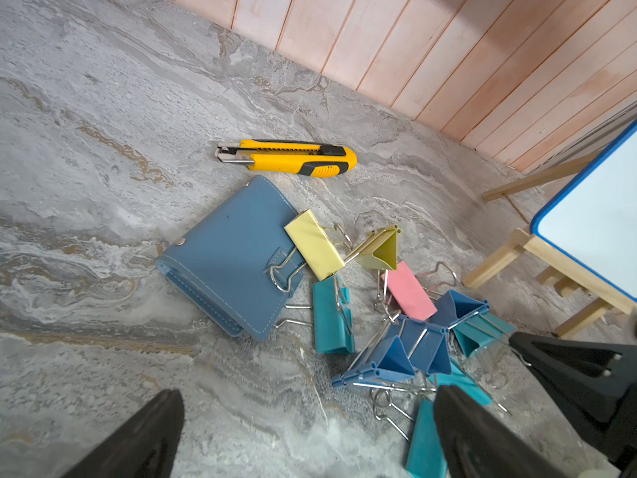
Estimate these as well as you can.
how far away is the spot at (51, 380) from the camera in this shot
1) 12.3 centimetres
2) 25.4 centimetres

1

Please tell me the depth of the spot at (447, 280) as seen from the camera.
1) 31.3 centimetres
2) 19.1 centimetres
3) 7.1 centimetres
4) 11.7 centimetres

1

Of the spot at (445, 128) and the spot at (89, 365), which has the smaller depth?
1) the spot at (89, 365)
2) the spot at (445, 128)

1

